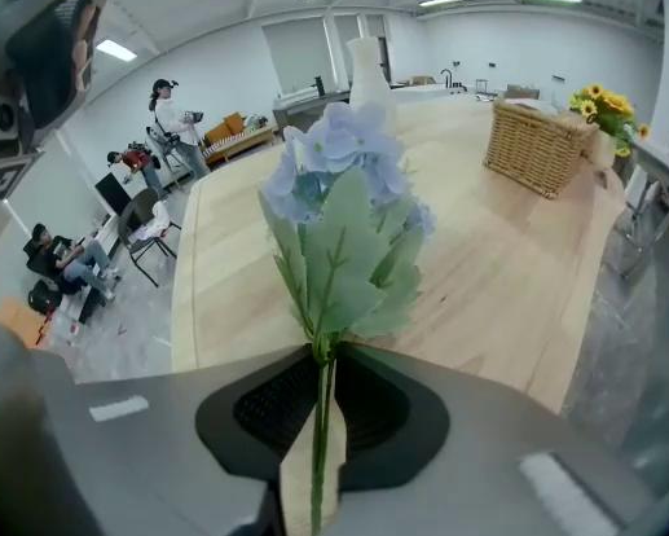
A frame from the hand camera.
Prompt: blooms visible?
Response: yes

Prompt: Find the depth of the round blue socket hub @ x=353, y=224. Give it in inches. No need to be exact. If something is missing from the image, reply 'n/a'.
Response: n/a

